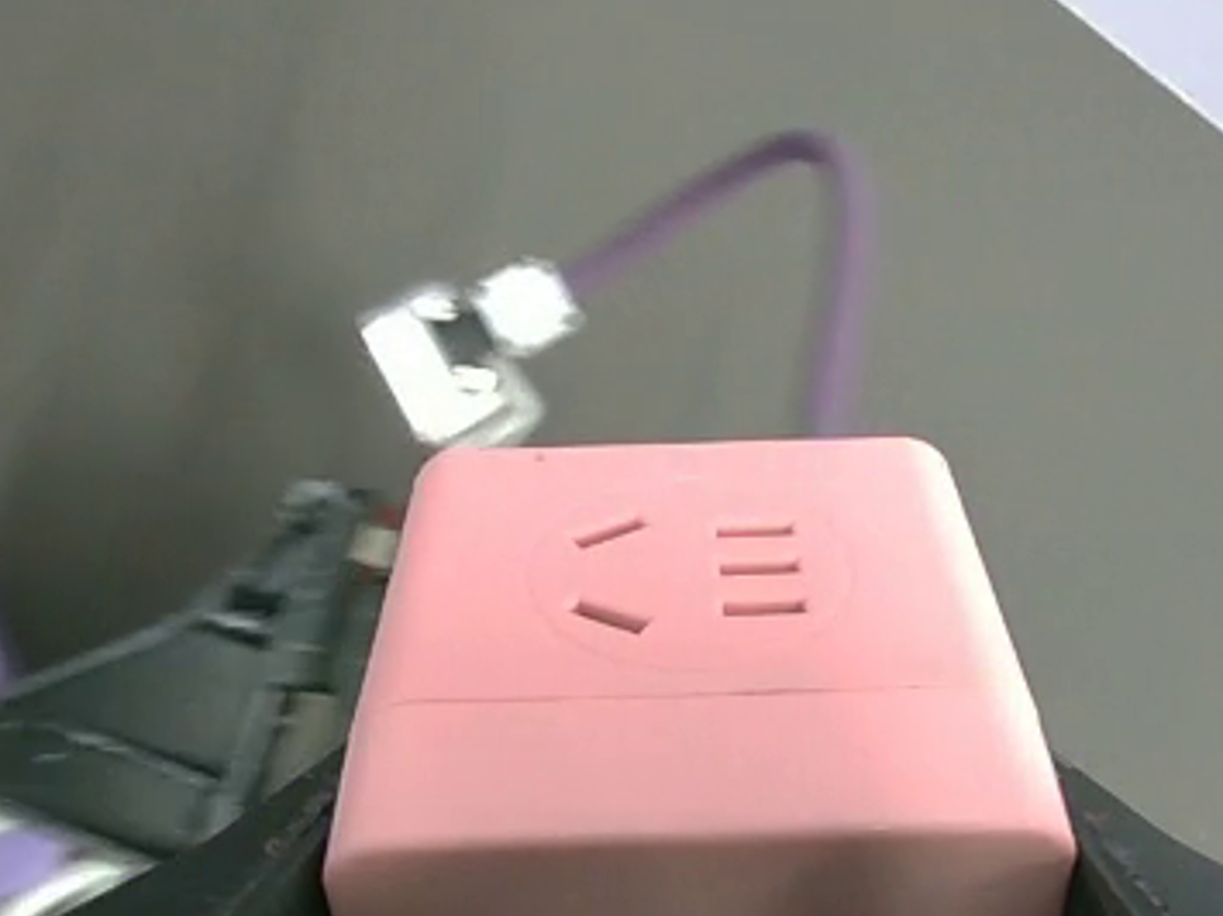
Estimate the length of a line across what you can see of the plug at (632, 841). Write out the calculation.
True size ~ 5.7 cm
Edges: (331, 848), (1068, 833)
Size in pixels = sqrt((1068 - 331)**2 + (848 - 833)**2) = 737 px
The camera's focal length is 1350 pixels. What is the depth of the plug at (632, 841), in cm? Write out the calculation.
Depth = focal length * true size / size in pixels = 1350 * 5.7 / 737 = 10.4 cm
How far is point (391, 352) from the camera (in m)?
0.34
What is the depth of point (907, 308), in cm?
57.5
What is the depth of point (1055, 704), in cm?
59.4
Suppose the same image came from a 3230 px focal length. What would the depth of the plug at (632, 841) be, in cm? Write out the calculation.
Depth = focal length * true size / size in pixels = 3230 * 5.7 / 737 = 25.0 cm
